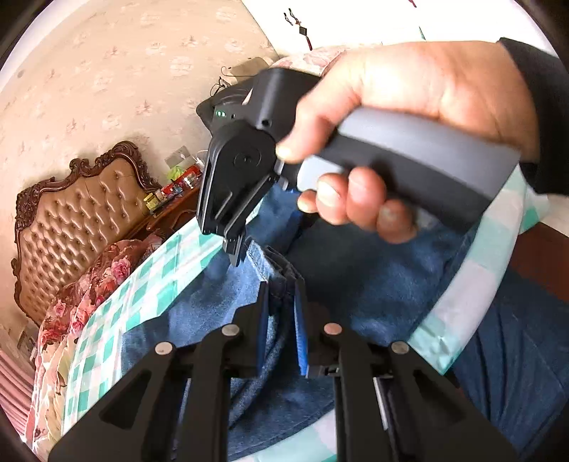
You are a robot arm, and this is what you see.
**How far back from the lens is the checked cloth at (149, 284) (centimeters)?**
40.4 cm

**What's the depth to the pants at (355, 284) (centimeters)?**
15.8 cm

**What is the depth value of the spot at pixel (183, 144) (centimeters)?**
131.7 cm

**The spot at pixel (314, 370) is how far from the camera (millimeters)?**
62 mm

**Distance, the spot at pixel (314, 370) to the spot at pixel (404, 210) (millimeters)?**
69 mm

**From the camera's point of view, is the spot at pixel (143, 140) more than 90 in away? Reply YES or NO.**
NO

